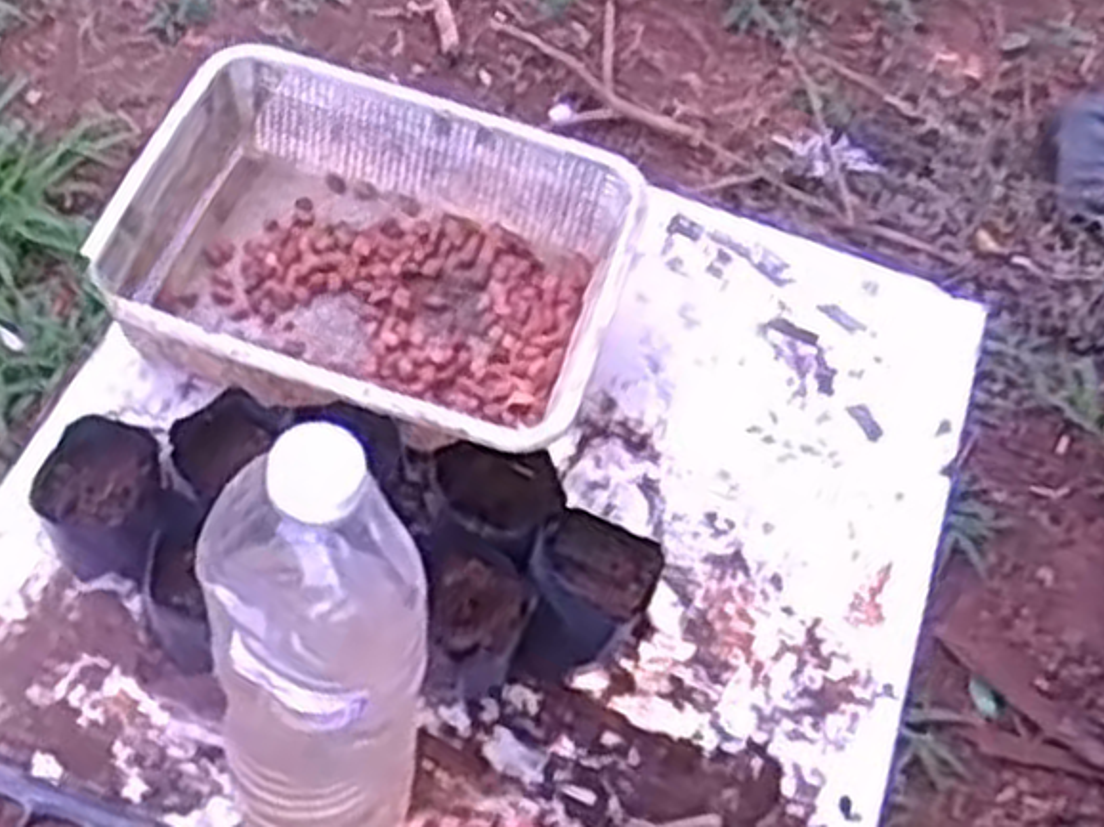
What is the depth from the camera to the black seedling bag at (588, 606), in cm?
74.3
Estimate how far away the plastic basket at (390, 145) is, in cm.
85.6
